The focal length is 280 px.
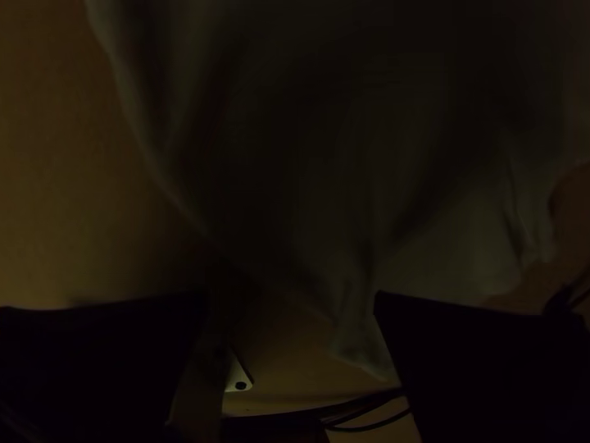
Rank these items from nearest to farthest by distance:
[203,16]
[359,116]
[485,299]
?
[203,16], [359,116], [485,299]

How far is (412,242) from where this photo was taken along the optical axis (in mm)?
132

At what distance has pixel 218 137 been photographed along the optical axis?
0.340 ft

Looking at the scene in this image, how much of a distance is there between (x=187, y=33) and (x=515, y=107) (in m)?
0.15

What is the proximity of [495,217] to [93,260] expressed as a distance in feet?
0.73

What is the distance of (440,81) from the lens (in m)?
0.10

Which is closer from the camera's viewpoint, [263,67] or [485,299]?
[263,67]

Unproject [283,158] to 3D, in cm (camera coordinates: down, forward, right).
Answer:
(-2.5, 11.0, -0.4)

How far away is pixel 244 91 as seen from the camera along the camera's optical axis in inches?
3.84

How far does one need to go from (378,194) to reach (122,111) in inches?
4.54

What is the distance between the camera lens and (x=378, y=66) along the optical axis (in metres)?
0.10

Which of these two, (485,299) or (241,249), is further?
(485,299)

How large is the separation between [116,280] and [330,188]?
0.12m

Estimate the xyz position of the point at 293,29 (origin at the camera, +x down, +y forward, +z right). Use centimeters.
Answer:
(-7.2, 8.8, 0.0)

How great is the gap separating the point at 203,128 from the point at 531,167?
172mm

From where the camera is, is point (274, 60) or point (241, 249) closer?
point (274, 60)

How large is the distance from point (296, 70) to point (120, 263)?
123 mm

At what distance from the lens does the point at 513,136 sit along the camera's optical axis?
11.1 cm

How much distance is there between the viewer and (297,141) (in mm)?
107

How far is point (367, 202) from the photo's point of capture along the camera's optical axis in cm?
12.1

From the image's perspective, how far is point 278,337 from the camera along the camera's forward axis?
15.2cm

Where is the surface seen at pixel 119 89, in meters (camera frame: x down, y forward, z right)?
(-0.054, 0.090, -0.071)

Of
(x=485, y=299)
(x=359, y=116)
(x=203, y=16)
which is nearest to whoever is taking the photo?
(x=203, y=16)
